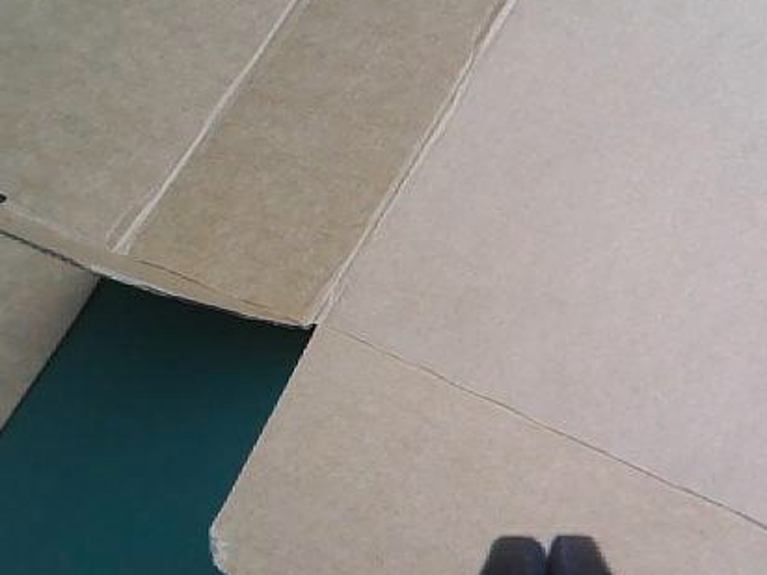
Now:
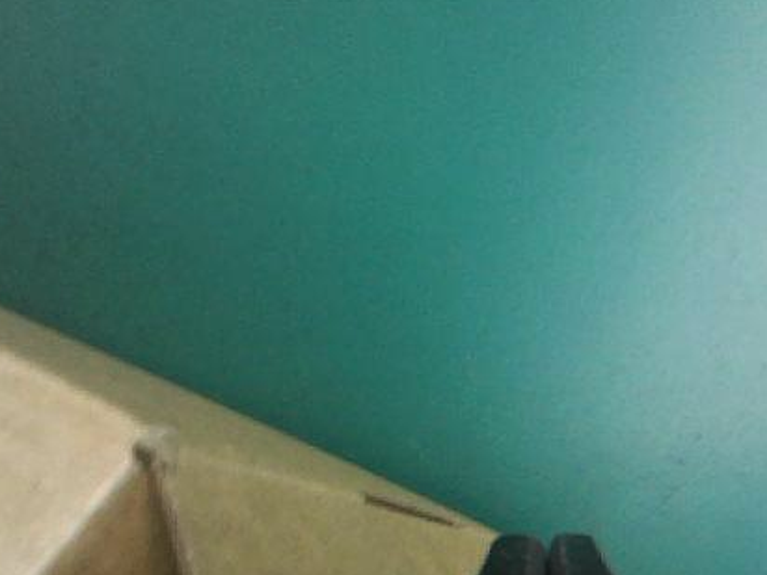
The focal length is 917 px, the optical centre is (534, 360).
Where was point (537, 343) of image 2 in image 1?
out of view
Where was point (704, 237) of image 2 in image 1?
out of view
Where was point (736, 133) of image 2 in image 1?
out of view
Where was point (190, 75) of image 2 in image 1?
out of view
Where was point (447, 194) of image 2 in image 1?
out of view
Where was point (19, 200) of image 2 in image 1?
out of view
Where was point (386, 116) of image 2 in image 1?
out of view
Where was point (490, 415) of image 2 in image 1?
out of view
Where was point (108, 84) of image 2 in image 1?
out of view
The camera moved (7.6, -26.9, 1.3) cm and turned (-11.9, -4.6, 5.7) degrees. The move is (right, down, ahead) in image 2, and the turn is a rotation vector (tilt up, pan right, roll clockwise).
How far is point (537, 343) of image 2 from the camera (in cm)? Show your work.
Same point in image 1: out of view, so can't triangulate
Depth ≈ 31.2 cm
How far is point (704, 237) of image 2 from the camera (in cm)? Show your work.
Same point in image 1: out of view, so can't triangulate
Depth ≈ 30.4 cm
